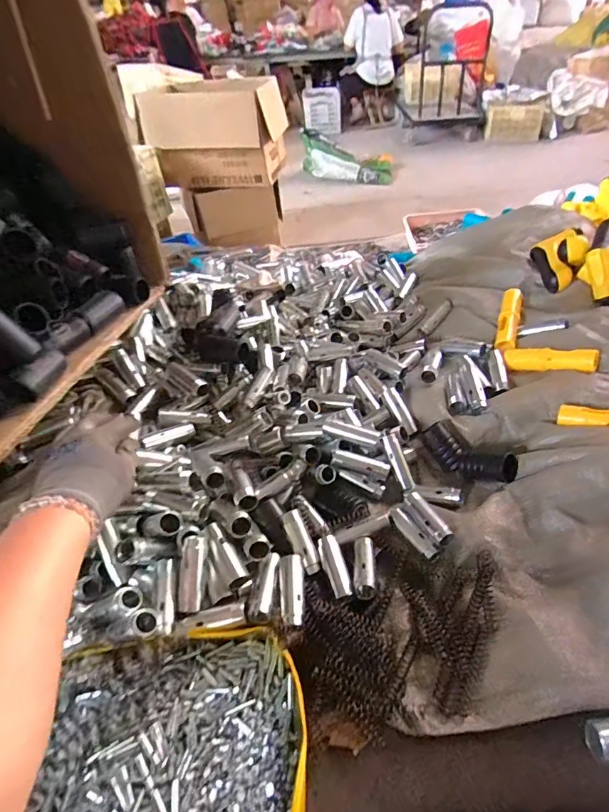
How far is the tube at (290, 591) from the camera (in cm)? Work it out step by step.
Edges: (291, 554), (291, 628)
True span ≈ 7.2 cm
Span in the image = 628 - 554 = 74 px
Focal length ≈ 440 px
Distance = focal length · true span / span in the image = 440 · 7.2 / 74 = 42.8 cm
